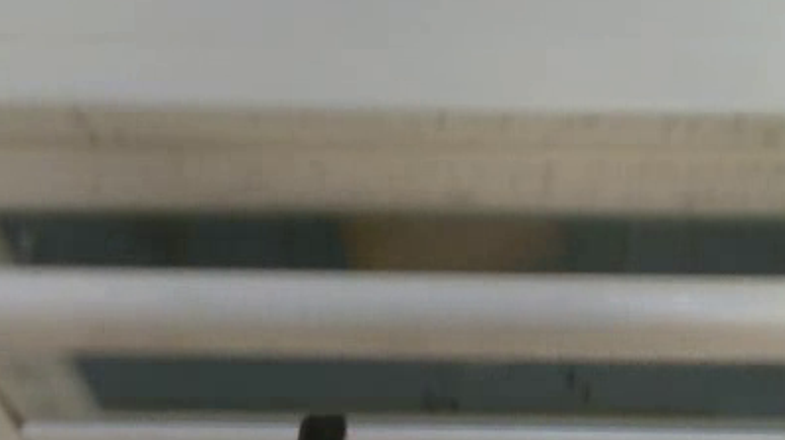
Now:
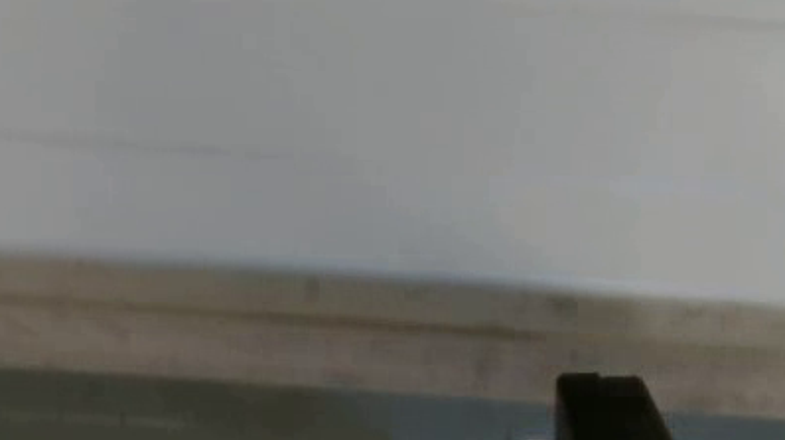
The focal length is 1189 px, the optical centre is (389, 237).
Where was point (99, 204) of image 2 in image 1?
[316, 83]
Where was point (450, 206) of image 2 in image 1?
[522, 71]
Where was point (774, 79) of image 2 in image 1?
out of view
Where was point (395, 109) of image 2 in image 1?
[485, 20]
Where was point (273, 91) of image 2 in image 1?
[410, 15]
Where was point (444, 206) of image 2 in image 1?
[519, 72]
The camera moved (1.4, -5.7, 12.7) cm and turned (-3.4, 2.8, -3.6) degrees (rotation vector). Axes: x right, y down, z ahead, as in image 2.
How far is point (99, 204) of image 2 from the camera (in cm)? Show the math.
Same point in image 1: (316, 83)
Lens distortion: small
Corrected for the turn = (316, 83) rotated by (3.4, -2.8, 3.6) degrees = (269, 4)
Shift in y = 4 - 204 = -200 px
Pixels from centre = 4 - 237 = -233 px
Depth = (focal length · move down - pixels from centre · move ahead) / shift = (1189 · (-5.7) - (-233) · 12.7) / (-200) = (-6777.3 - (-2959.1)) / (-200) = -3818.2 / (-200) = 19.1 cm
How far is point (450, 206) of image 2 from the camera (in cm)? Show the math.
Same point in image 1: (522, 71)
Lens distortion: small
Corrected for the turn = (522, 71) rotated by (3.4, -2.8, 3.6) degrees = (477, 6)
Shift in y = 6 - 206 = -200 px
Pixels from centre = 6 - 237 = -231 px
Depth = (focal length · move down - pixels from centre · move ahead) / shift = (1189 · (-5.7) - (-231) · 12.7) / (-200) = (-6777.3 - (-2933.7)) / (-200) = -3843.6 / (-200) = 19.2 cm
